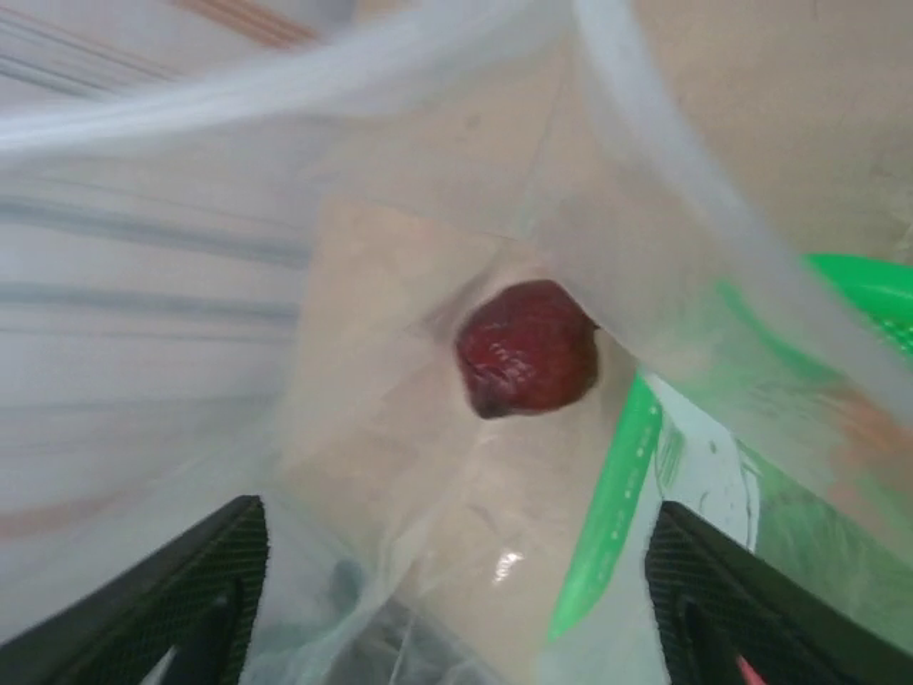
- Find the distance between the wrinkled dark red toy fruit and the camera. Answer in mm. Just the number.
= 289
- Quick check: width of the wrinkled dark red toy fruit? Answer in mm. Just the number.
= 76
